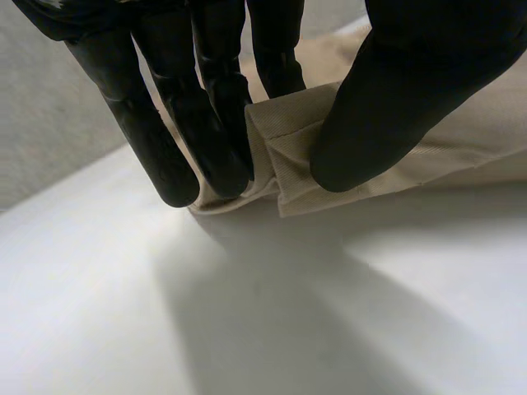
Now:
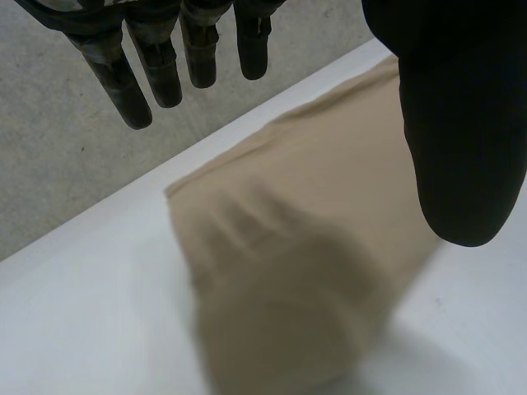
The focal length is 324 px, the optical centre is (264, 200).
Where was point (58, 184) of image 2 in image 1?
[31, 148]
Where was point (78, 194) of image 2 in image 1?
[56, 161]
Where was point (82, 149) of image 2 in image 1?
[60, 109]
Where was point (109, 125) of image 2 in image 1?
[92, 84]
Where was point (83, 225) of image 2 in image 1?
[60, 194]
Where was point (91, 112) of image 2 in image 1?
[71, 67]
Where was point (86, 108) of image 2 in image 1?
[65, 62]
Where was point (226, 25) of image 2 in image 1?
out of view
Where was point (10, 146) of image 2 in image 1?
out of view
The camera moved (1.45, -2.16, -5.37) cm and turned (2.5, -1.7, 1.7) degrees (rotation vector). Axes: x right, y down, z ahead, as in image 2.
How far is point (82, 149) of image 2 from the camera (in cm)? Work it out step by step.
Same point in image 1: (60, 109)
Lens distortion: small
Without the rotation = (60, 109) rotated by (-2.5, 1.7, -1.7) degrees = (73, 131)
Shift in y = 131 - 149 = -18 px
Pixels from centre = 131 - 200 = -69 px
Depth = (focal length * move down - pixels from centre * move ahead) / shift = (324 * (-2.16) - (-69) * (-5.37)) / (-18) = (-699.84 - 370.53) / (-18) = -1070.37 / (-18) = 59.5 cm
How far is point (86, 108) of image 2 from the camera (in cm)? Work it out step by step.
Same point in image 1: (65, 62)
Lens distortion: small
Without the rotation = (65, 62) rotated by (-2.5, 1.7, -1.7) degrees = (78, 86)
Shift in y = 86 - 108 = -22 px
Pixels from centre = 86 - 200 = -114 px
Depth = (focal length * move down - pixels from centre * move ahead) / shift = (324 * (-2.16) - (-114) * (-5.37)) / (-22) = (-699.84 - 612.18) / (-22) = -1312.02 / (-22) = 59.6 cm
